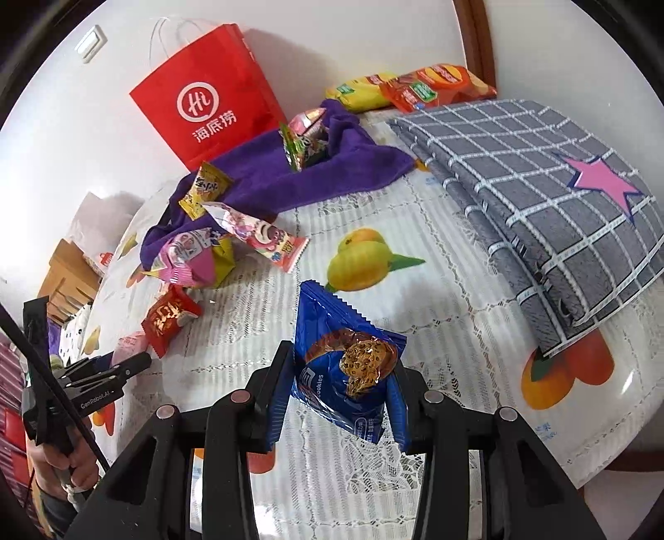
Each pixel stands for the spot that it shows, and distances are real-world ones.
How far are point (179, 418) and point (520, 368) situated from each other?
176 millimetres

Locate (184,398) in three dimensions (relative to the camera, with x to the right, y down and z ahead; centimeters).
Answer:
(-13.6, 10.3, 18.1)

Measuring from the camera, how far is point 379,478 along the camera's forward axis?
11.7 centimetres

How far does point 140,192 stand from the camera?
0.564 metres

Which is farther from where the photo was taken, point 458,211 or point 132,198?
point 132,198

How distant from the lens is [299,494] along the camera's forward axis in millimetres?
121

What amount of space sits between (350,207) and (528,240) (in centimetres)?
17.0

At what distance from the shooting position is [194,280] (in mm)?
197

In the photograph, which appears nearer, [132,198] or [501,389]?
[501,389]

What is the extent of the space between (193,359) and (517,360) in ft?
0.852

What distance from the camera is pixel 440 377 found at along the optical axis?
5.49 inches

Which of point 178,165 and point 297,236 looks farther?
point 178,165

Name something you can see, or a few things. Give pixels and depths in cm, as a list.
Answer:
- red paper bag [208,96]: 32.7 cm
- blue cookie packet [347,366]: 9.7 cm

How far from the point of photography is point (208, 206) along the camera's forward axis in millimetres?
231

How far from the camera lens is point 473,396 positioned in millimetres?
126

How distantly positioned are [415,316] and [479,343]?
4.8cm

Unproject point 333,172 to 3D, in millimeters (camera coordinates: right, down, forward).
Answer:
(-5, -114, 247)

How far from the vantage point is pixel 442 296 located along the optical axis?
167mm
